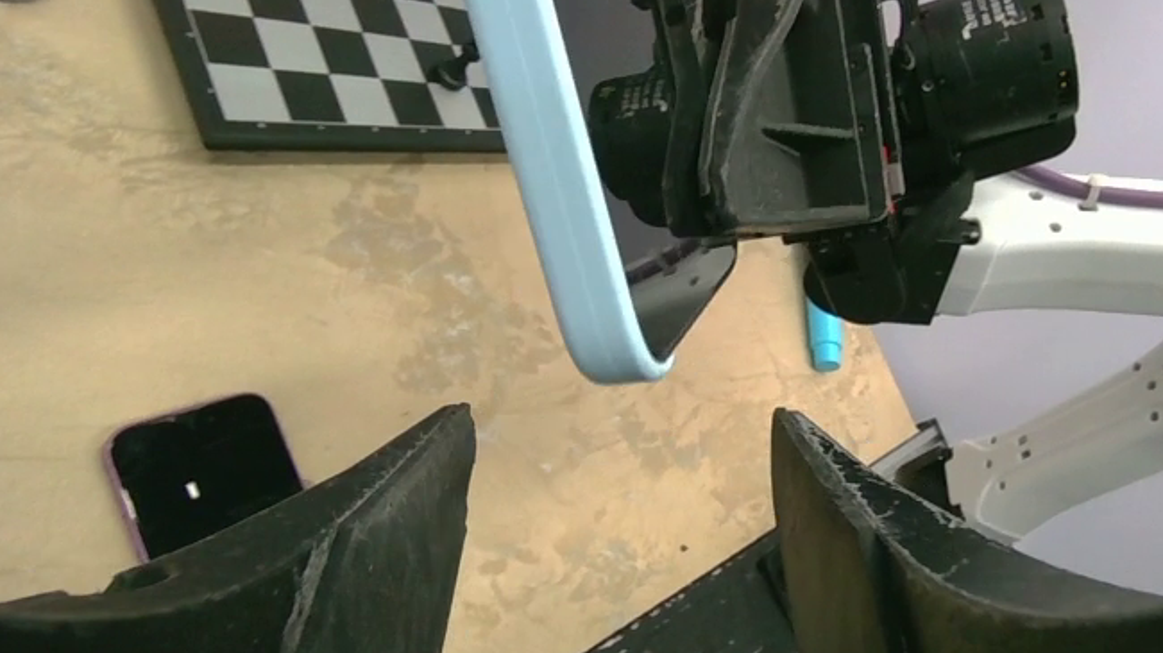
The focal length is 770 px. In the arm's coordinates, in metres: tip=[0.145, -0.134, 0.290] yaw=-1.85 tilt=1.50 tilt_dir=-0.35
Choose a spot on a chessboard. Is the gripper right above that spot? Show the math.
Chessboard: at (312, 40)
Where the gripper would land: (180, 646)
Offset right in the image ≈ -0.046 m, after correcting for the viewing angle (in raw pixels, the point is right of the landing spot)
Offset up in the image ≈ 0.336 m
Image right, in the arm's axes = (cos(yaw), sin(yaw)) = (cos(-1.85), sin(-1.85)) = (-0.276, -0.961)
Image up, in the arm's axes = (-sin(yaw), cos(yaw)) = (0.961, -0.276)
Move = offset right × image right + offset up × image up = -0.046 × (-0.276, -0.961) + 0.336 × (0.961, -0.276) = (0.336, -0.049) m
Target = tip + move = (0.145, -0.134) + (0.336, -0.049) = (0.481, -0.183) m
Distance to move = √(0.336² + (-0.049)²) = 0.340 m
Lined up (within 0.02 m)? 0.340 ≥ 0.02, so no
